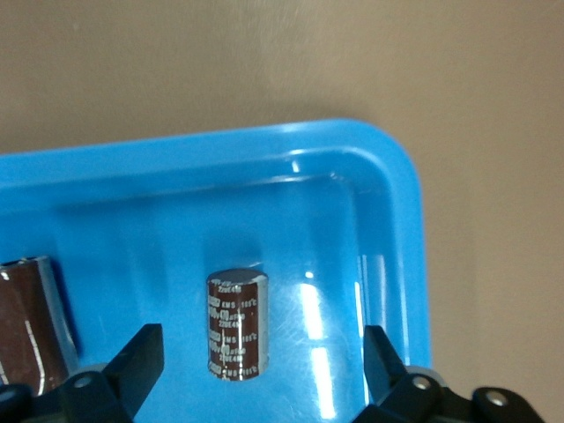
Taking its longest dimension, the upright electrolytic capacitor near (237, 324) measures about 5.2 centimeters.
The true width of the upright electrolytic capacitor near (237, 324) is 2.7 centimeters.
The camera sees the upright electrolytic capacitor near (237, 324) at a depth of 15.0 centimeters.
